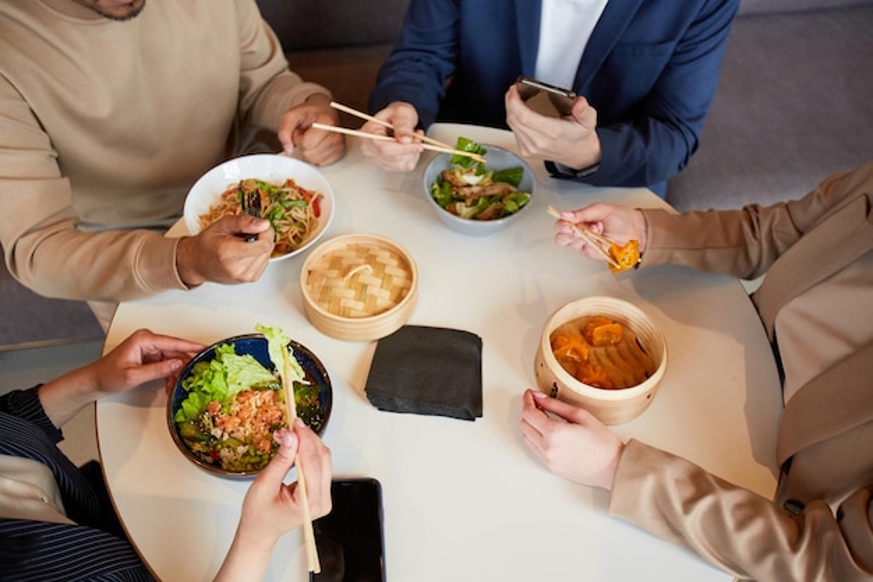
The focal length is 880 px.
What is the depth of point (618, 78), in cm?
134.6
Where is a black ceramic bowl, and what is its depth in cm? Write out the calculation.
Location: (262, 357)
Edges: (170, 427), (324, 367)
Apparent size = √((324 − 170)² + (427 − 367)²) = 165 px
Real size ≈ 18.8 cm
Depth = focal length × real size / apparent size = 880 × 18.8 / 165 = 100.3 cm
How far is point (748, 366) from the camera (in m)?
1.06
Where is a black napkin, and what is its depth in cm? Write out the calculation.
Location: (428, 373)
Edges: (370, 370), (481, 376)
Apparent size = √((481 − 370)² + (376 − 370)²) = 111 px
Real size ≈ 13.1 cm
Depth = focal length × real size / apparent size = 880 × 13.1 / 111 = 103.9 cm
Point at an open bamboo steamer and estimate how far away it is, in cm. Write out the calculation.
Location: (596, 395)
Edges: (543, 331), (657, 390)
Apparent size = √((657 − 543)² + (390 − 331)²) = 128 px
Real size ≈ 14.5 cm
Depth = focal length × real size / apparent size = 880 × 14.5 / 128 = 99.7 cm
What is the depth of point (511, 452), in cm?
99.6
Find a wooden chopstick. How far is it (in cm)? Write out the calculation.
Location: (299, 464)
Edges: (285, 349), (315, 572)
Apparent size = √((315 − 285)² + (572 − 349)²) = 225 px
Real size ≈ 23.3 cm
Depth = focal length × real size / apparent size = 880 × 23.3 / 225 = 91.1 cm
